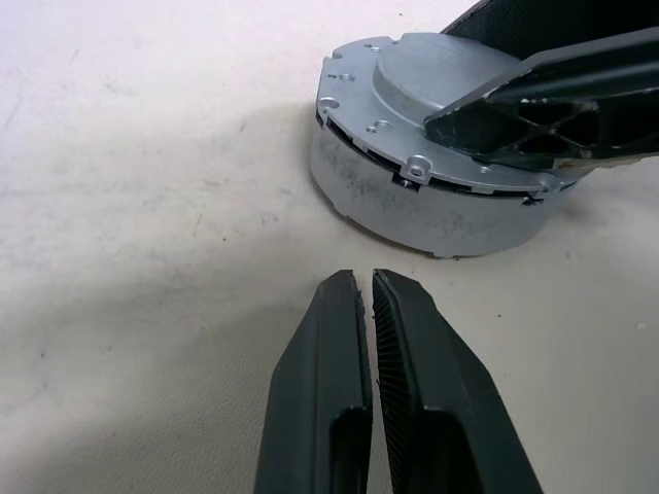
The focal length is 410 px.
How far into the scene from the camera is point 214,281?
0.367 feet

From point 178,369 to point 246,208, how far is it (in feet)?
0.18

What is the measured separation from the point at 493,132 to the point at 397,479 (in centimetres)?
7.6

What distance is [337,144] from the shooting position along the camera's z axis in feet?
0.38

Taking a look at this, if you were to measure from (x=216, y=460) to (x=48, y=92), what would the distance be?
0.16 metres

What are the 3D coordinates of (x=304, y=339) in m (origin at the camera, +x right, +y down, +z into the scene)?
(-0.004, 0.016, 0.073)

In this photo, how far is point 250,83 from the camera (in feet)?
0.59

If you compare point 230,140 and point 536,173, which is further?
point 230,140

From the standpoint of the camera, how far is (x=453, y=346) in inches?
2.70

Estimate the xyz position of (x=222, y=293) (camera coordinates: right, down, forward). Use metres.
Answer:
(-0.028, 0.012, 0.110)

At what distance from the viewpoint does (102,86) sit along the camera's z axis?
166mm

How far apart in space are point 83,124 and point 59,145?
0.01 meters

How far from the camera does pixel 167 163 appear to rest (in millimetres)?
141

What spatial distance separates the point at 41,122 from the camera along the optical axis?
0.15 metres

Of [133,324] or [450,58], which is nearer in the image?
[133,324]

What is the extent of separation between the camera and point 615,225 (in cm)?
14.8

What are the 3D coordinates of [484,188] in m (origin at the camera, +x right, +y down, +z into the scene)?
(0.038, -0.015, 0.100)

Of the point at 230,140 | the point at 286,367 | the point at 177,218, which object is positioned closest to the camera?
the point at 286,367

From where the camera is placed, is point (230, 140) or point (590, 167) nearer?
point (590, 167)

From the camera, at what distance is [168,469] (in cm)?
8.2

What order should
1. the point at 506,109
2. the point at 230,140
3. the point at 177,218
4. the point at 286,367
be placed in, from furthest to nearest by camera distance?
the point at 230,140 → the point at 177,218 → the point at 506,109 → the point at 286,367

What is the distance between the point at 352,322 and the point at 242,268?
2.04 inches

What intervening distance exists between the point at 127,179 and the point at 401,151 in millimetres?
90
